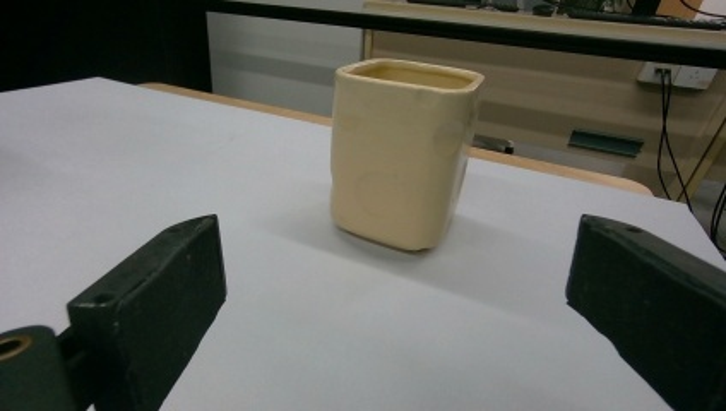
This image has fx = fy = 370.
Prompt: Depth of point column 396, row 117 from the viewer?
Response: ~20.5 cm

Prompt: Depth of point column 540, row 41 from the viewer?
Response: ~93.7 cm

Prompt: Give me the direct distance from point column 540, row 41 to point column 396, row 117.
Response: ~92.5 cm

